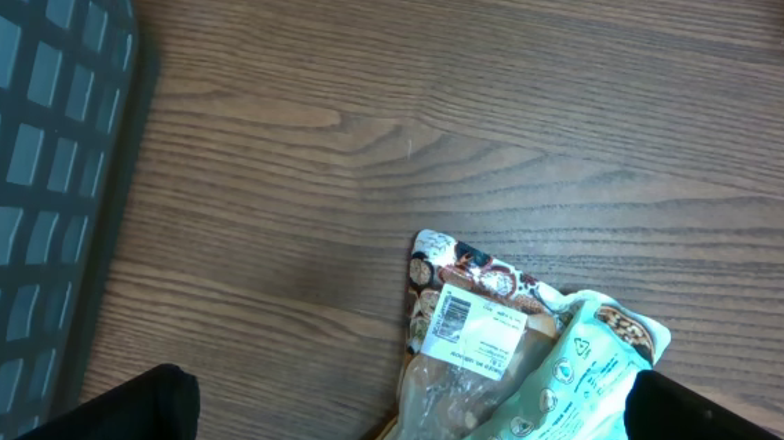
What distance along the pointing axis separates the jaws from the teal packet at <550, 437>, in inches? About 3.3 inches, forward only.
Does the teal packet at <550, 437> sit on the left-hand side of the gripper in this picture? no
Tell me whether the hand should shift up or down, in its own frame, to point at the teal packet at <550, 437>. It's down in the gripper's frame.
